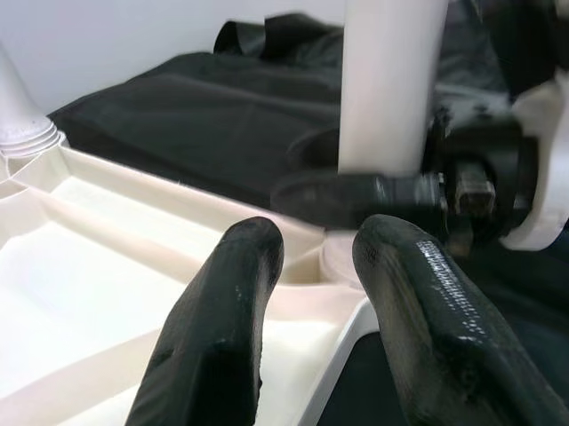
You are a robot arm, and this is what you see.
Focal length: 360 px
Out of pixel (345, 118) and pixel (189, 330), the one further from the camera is pixel (345, 118).
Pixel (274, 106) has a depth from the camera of 42.5 centimetres.
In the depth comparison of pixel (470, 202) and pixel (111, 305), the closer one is pixel (470, 202).
